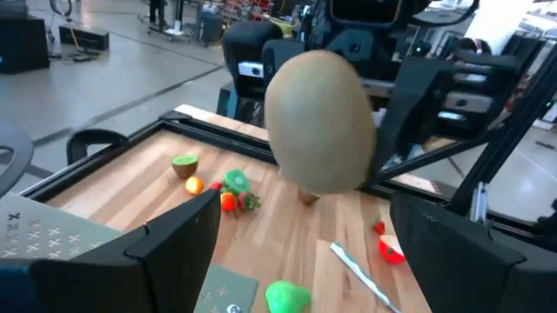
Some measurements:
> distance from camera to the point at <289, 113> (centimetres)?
11.3
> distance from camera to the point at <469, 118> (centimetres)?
18.5
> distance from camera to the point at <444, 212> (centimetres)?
8.6
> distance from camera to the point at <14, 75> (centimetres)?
276.1
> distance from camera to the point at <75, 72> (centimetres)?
318.2
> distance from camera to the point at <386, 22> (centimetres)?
18.0
